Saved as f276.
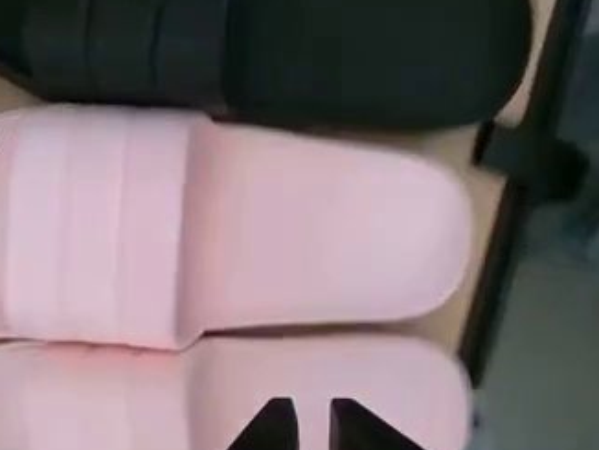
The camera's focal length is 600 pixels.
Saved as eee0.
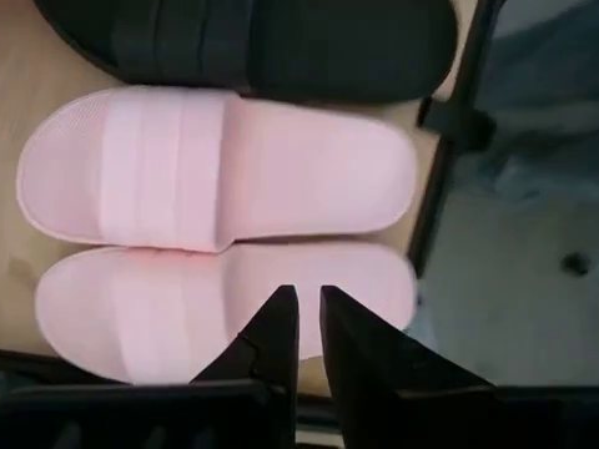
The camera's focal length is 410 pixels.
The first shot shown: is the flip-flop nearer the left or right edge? left
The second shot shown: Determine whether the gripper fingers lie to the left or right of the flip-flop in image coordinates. right
